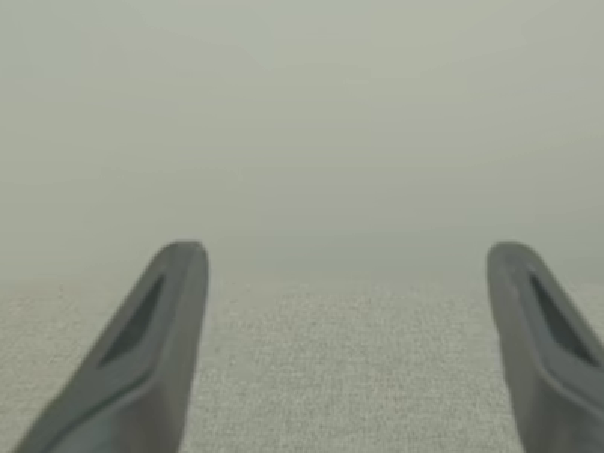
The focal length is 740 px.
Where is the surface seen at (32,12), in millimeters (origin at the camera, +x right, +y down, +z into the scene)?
(-258, -206, 731)

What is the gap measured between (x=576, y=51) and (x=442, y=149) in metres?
0.157

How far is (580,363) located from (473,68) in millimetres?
644

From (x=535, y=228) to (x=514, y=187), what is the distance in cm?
5.0

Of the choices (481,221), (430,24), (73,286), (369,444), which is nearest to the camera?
(369,444)

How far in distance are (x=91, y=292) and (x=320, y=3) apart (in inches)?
13.79

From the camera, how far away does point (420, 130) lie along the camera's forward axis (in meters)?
0.720

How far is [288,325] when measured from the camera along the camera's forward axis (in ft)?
1.396

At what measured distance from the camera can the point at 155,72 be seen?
73.8 centimetres

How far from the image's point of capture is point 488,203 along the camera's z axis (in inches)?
29.24

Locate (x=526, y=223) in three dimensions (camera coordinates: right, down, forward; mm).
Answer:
(232, -2, 744)

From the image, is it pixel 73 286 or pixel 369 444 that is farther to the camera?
pixel 73 286

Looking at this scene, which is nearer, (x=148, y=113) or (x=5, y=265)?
(x=148, y=113)

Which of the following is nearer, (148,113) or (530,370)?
(530,370)

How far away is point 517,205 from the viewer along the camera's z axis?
2.421ft

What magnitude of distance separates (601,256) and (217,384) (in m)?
0.518

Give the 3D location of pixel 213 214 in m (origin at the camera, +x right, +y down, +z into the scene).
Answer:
(-0.092, -0.012, 0.794)

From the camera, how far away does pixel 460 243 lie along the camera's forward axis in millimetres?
765

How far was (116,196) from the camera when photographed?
0.802m

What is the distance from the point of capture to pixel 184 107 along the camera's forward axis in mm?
749

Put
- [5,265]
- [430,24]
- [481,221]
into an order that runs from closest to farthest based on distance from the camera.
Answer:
1. [430,24]
2. [481,221]
3. [5,265]

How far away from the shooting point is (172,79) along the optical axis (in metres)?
0.738

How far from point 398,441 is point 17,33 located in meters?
0.598
